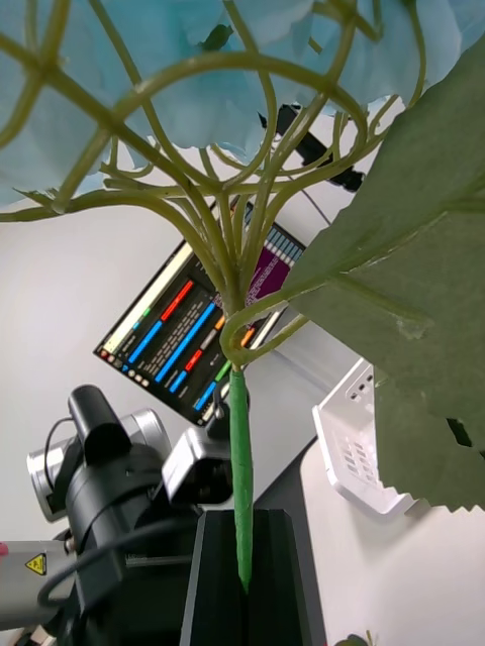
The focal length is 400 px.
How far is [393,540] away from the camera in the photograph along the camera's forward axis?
60.6 centimetres

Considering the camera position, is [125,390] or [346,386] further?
[125,390]

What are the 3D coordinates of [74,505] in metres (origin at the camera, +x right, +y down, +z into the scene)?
(-0.120, 0.134, 0.291)

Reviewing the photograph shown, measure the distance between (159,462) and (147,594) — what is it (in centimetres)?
10.9

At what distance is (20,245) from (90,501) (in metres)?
2.274

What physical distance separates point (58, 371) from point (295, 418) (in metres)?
1.482

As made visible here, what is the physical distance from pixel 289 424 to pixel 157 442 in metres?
2.337

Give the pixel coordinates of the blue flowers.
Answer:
(122, 61)

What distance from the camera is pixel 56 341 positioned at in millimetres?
2241

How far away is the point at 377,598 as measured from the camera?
1.864 feet

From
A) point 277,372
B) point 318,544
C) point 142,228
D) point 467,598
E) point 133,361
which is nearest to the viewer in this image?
point 467,598

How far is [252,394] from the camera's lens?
251.9 centimetres

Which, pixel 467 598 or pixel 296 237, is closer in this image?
pixel 467 598

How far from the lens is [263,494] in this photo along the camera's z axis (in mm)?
2803

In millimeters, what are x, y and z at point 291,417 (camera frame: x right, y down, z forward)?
(352, 606, 2588)

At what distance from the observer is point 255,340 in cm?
209.8

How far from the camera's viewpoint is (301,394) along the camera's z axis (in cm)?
252.9

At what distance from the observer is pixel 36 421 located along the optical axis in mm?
2300
